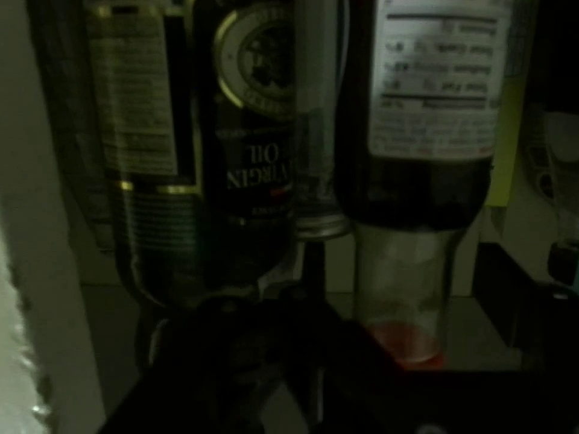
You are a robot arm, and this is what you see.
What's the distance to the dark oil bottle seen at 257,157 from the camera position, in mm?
Depth: 141 millimetres.

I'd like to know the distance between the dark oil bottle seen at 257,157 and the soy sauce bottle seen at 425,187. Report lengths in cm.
It's about 5.4 centimetres.

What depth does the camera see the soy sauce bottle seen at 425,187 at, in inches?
4.6 inches or so.

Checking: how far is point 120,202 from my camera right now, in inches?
It's about 5.8 inches away.

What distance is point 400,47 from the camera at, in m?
It's about 0.107 metres away.

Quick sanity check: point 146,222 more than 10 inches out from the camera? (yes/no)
No

